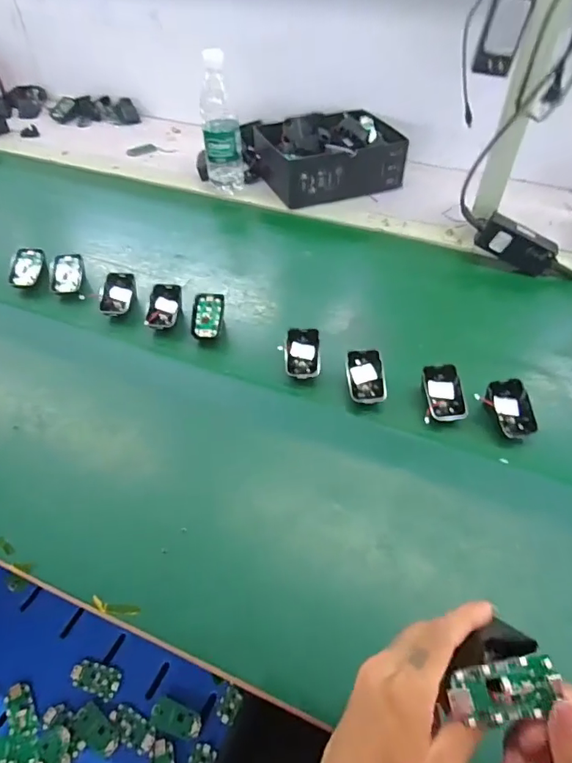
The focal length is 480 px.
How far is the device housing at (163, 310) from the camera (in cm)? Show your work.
Edge pixels: (162, 283), (162, 330)
True size ≈ 6.7 cm
Apparent size = 330 - 283 = 47 px
Distance from the camera = focal length · true size / apparent size = 480 · 6.7 / 47 = 68.4 cm
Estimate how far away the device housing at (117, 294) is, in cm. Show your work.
Edge pixels: (117, 272), (117, 317)
True size ≈ 6.5 cm
Apparent size = 317 - 272 = 45 px
Distance from the camera = focal length · true size / apparent size = 480 · 6.5 / 45 = 69.3 cm
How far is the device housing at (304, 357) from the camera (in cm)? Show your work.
Edge pixels: (302, 329), (302, 379)
True size ≈ 6.6 cm
Apparent size = 379 - 329 = 50 px
Distance from the camera = focal length · true size / apparent size = 480 · 6.6 / 50 = 63.4 cm
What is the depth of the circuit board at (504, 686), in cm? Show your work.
Edge pixels: (448, 703), (563, 683)
True size ≈ 6.8 cm
Apparent size = √((563 - 448)² + (703 - 683)²) = 117 px
Distance from the camera = focal length · true size / apparent size = 480 · 6.8 / 117 = 27.9 cm
